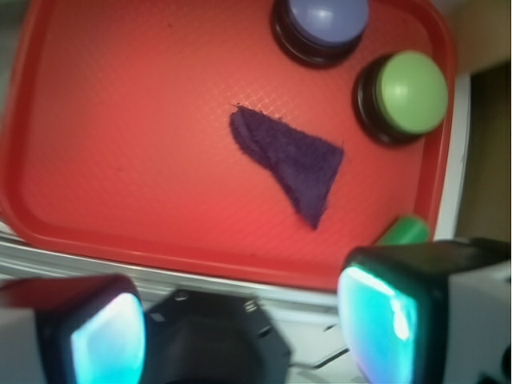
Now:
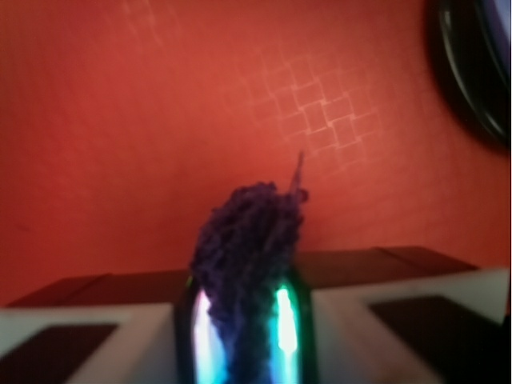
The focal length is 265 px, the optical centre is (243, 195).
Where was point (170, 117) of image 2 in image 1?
[180, 94]
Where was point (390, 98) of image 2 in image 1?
[266, 65]
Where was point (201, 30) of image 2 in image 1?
[184, 56]
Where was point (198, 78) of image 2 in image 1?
[188, 75]
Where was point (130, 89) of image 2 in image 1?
[158, 86]
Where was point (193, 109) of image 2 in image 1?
[189, 88]
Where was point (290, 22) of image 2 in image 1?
[219, 46]
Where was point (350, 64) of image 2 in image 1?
[247, 56]
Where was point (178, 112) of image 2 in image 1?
[183, 91]
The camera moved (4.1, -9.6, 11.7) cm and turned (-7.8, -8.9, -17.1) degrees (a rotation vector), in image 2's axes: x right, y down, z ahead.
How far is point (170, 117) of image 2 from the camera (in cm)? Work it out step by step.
Match in image 1: (180, 94)
Lens distortion: small
Corrected for the turn = (180, 94) rotated by (7.8, 8.9, 17.1) degrees = (258, 44)
Shift in x = 258 - 170 = 88 px
Pixels from centre = 258 - 243 = 15 px
Depth = (focal length × move right - pixels from centre × move ahead) / shift = (265 × 4.1 - 15 × 11.7) / 88 = (1086.5 - 175.5) / 88 = 911 / 88 = 10.4 cm
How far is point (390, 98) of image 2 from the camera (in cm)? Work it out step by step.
Match in image 1: (266, 65)
Lens distortion: too large to triangulate
Depth ≈ 9.2 cm
